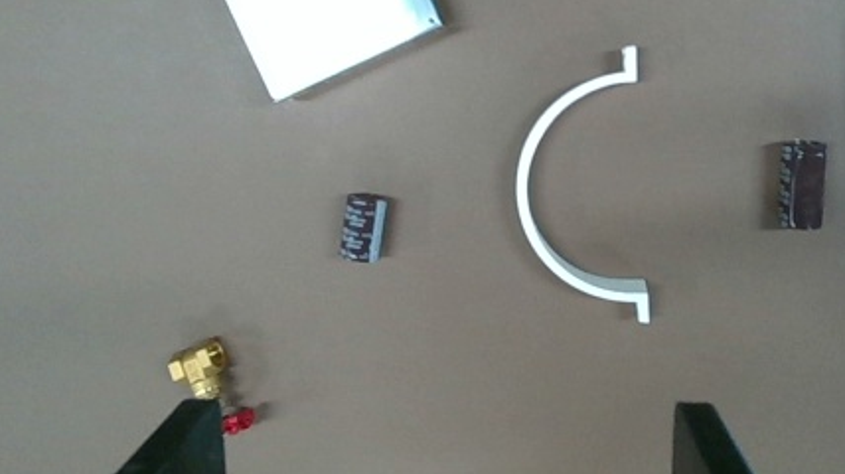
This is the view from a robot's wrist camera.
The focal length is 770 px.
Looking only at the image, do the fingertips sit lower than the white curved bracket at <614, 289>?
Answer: yes
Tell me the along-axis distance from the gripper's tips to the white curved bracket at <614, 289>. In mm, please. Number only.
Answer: 390
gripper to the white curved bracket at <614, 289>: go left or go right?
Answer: right
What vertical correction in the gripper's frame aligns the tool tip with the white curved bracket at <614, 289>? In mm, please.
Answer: down 71
